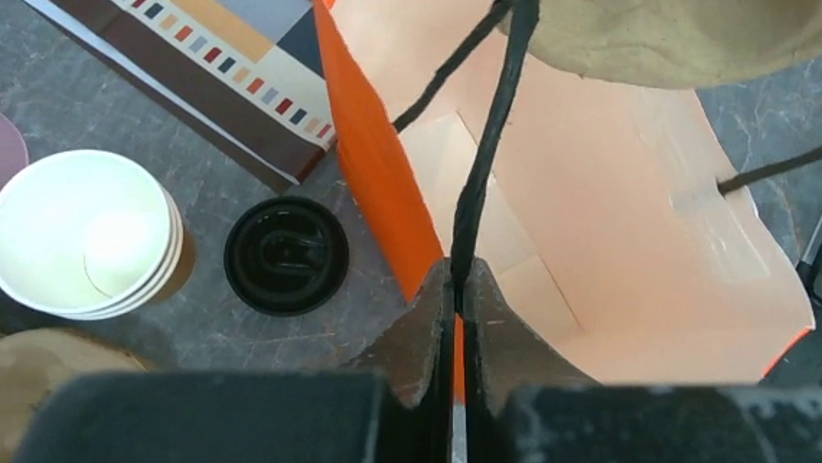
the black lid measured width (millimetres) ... 88
